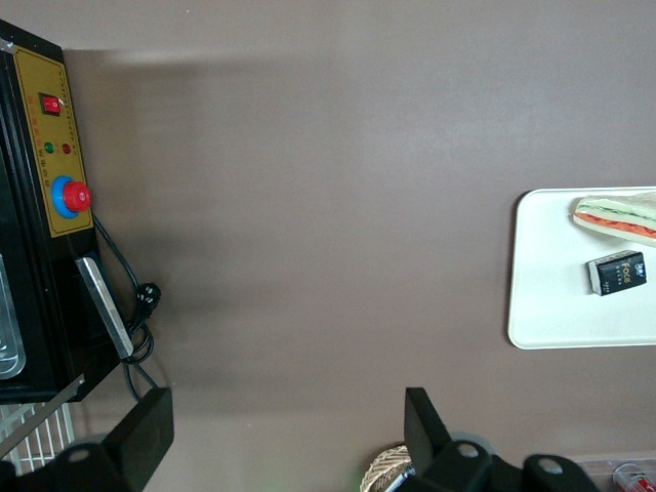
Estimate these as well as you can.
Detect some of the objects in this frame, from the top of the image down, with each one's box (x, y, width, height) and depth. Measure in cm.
white tray: [508, 188, 148, 162], 60.9 cm
sandwich: [573, 192, 83, 55], 51.2 cm
white wire rack: [0, 375, 84, 100], 63.2 cm

